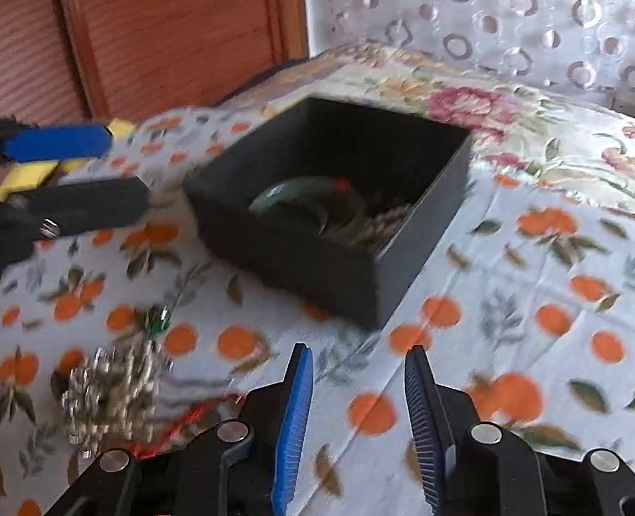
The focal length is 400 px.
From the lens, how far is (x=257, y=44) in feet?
3.820

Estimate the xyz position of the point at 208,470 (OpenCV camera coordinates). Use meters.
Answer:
(-0.022, 0.041, 0.067)

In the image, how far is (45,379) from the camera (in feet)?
0.626

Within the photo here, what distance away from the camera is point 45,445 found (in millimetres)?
160

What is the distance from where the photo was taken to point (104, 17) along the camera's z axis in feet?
2.275

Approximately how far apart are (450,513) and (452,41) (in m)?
2.130

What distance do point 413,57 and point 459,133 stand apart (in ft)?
4.054

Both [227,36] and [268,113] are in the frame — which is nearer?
[268,113]

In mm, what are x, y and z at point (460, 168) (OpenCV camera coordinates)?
(81, -51, 211)

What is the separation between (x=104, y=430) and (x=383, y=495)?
13.0cm

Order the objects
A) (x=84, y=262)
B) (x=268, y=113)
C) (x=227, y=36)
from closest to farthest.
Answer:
(x=84, y=262), (x=268, y=113), (x=227, y=36)

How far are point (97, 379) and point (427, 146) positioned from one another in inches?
9.26

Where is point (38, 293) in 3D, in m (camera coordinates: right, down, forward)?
(-0.212, 0.026, 0.244)

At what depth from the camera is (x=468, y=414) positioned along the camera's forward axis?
3.23 inches

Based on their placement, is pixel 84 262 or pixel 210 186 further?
pixel 84 262

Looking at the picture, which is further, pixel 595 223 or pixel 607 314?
pixel 595 223

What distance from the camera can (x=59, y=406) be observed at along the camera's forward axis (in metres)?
0.178

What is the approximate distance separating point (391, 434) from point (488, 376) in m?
0.053

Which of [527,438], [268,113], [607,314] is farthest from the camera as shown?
[268,113]

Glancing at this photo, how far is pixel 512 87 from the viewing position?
3.470 ft

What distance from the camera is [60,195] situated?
106 mm

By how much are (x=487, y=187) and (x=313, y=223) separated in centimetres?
12.9

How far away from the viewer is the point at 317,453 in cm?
15.2
